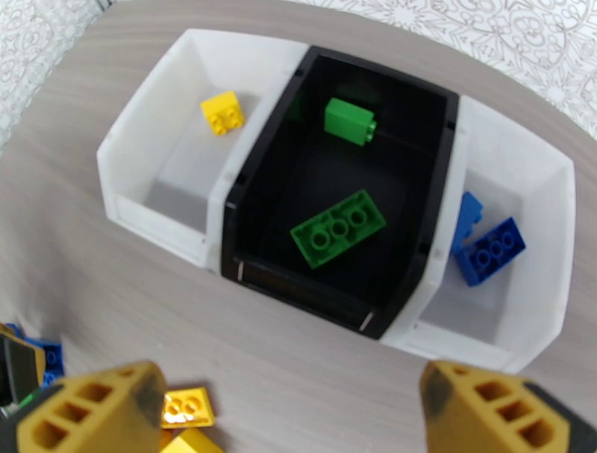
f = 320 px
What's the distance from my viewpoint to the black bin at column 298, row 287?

Depth: 19.8 centimeters.

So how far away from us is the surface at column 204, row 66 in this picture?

Maybe 26.5 centimeters.

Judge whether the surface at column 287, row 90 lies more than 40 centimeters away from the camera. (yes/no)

No.

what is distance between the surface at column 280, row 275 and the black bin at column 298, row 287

It comes to 1.4 centimeters.

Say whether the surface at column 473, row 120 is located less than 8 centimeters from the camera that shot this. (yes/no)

No.

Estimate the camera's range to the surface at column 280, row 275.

19.8 centimeters or so.

